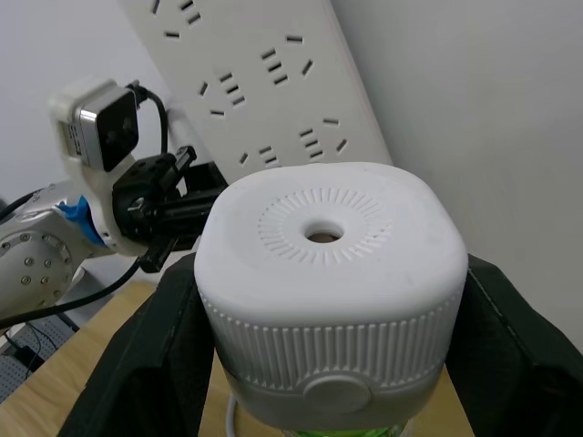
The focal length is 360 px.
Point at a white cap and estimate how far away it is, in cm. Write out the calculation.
Pixel: (332, 331)
Opposite edges: (205, 302), (461, 291)
Size in pixels = √((461 − 205)² + (302 − 291)²) = 256 px
Actual size ≈ 4.8 cm
Distance from the camera = focal length × actual size / size in pixels = 360 × 4.8 / 256 = 6.8 cm
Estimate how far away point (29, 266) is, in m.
0.218
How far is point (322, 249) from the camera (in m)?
0.074
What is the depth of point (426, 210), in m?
0.080
